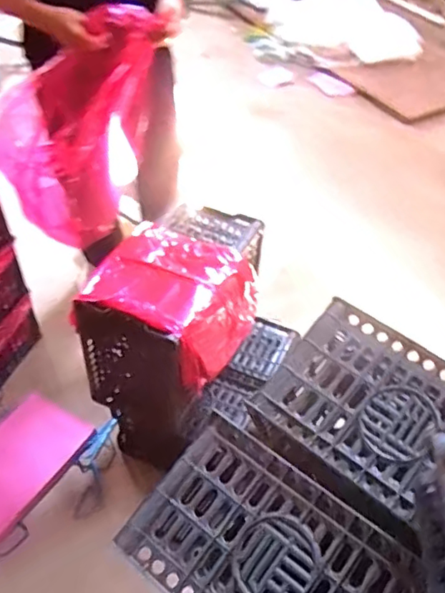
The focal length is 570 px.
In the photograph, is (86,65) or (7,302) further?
(7,302)

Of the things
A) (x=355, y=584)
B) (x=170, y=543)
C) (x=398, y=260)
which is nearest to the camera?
(x=355, y=584)

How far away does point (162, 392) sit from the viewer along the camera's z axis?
144.6 cm

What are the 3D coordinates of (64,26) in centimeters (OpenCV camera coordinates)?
(-31.9, -54.7, 117.1)

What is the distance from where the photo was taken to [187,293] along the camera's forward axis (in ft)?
3.798

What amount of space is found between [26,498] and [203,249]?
77.7cm

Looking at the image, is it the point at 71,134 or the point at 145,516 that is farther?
the point at 71,134

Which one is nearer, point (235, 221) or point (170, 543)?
point (170, 543)

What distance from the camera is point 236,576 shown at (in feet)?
2.145

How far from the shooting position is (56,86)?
53.33 inches

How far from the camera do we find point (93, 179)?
1.463m

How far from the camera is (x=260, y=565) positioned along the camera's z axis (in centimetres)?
65.5

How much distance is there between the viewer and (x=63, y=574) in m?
1.371

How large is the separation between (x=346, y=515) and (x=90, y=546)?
96.0cm

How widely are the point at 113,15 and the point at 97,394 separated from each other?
0.837m

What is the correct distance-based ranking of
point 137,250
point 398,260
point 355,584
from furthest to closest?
point 398,260
point 137,250
point 355,584

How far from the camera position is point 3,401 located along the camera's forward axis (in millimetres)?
1638

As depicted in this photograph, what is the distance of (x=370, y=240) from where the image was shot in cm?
257.8

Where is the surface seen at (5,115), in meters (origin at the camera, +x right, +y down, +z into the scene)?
(-0.515, -0.432, 1.386)

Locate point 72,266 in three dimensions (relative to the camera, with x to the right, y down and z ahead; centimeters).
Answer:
(-53.4, -10.6, 205.9)

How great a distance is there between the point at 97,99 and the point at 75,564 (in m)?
1.096

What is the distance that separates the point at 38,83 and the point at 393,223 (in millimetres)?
1711

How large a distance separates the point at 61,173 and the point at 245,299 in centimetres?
56.7
